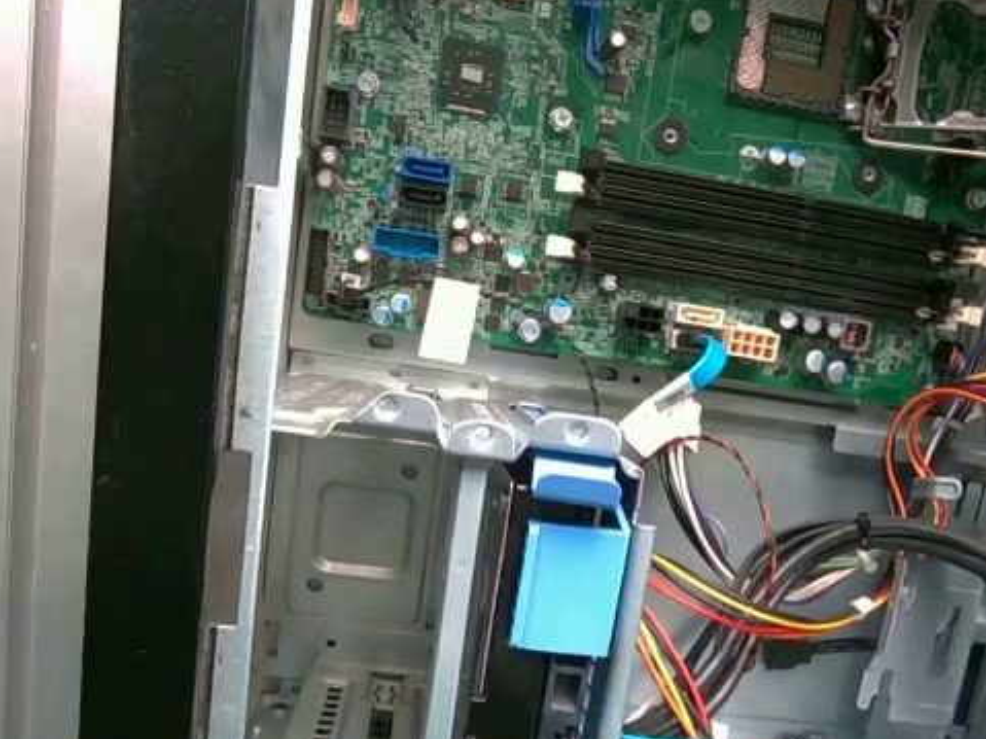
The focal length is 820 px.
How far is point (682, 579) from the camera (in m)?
0.262
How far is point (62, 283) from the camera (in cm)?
29.2
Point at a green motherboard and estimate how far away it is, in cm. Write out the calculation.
Position in the image: (696, 91)
Edges: (316, 112), (984, 208)
Size in pixels = sqrt((984 - 316)^2 + (208 - 112)^2) = 675 px
Real size ≈ 24.5 cm
Distance from the camera = focal length * real size / size in pixels = 820 * 24.5 / 675 = 29.8 cm
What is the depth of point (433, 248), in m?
0.283
